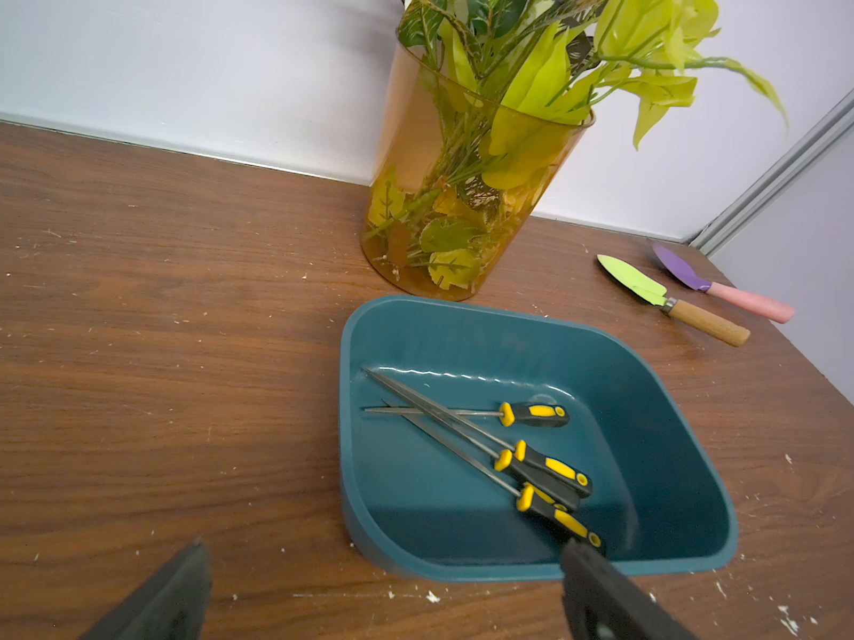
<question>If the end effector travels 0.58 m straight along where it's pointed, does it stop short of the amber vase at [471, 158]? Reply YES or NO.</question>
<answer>NO</answer>
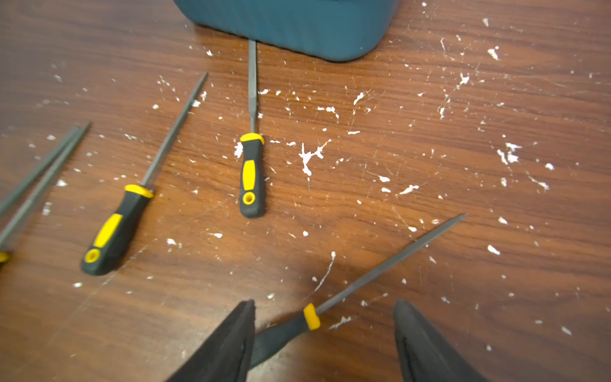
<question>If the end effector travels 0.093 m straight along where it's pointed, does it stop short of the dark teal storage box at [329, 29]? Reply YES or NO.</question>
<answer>YES</answer>
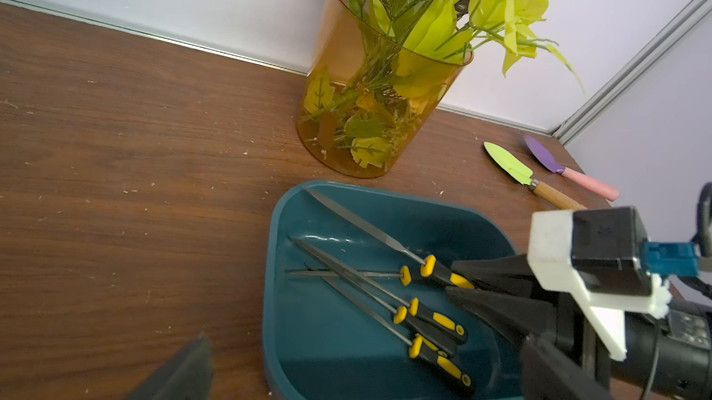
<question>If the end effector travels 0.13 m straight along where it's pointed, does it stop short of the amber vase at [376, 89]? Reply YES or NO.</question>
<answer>YES</answer>
